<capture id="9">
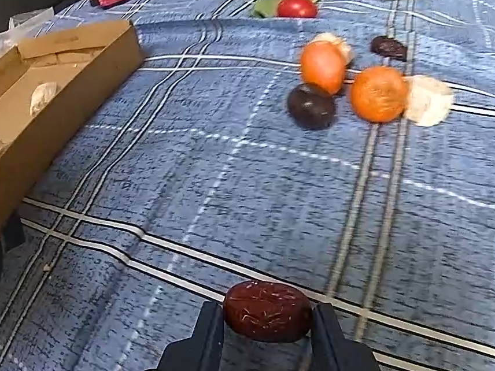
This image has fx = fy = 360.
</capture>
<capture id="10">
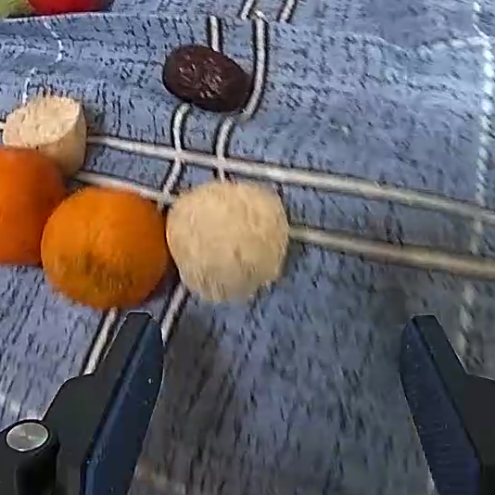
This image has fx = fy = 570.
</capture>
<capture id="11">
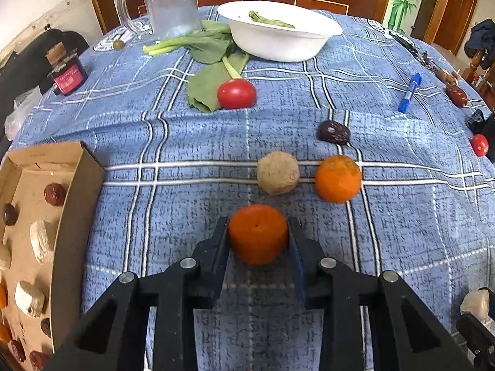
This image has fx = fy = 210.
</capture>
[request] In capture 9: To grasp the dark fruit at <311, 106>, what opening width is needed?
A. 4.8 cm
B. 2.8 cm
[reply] B
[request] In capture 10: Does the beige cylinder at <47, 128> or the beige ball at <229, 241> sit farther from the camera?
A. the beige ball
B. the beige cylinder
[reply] B
